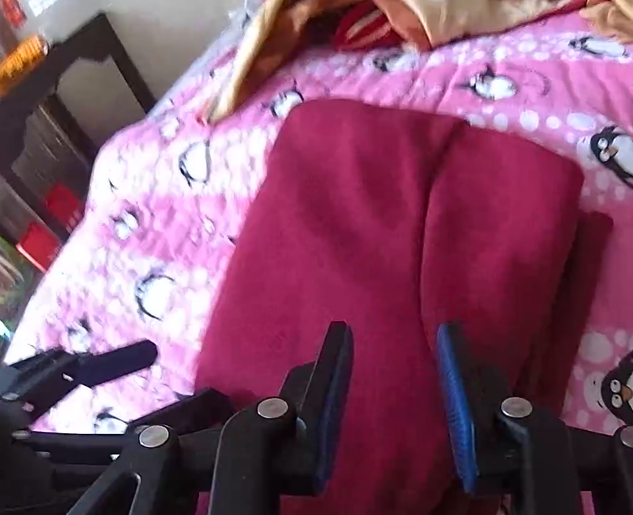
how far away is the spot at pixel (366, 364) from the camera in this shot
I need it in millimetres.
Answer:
The spot at pixel (366, 364) sits about 160 millimetres away.
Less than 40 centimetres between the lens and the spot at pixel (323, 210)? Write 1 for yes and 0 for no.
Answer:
1
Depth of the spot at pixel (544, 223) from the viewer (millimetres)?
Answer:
Its depth is about 154 millimetres.
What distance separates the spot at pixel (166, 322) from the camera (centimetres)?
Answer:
Maybe 32.3 centimetres.
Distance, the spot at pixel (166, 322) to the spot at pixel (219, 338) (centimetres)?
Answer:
Around 13.7 centimetres.
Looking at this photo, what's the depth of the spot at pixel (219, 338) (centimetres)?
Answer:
The spot at pixel (219, 338) sits about 21.1 centimetres away.
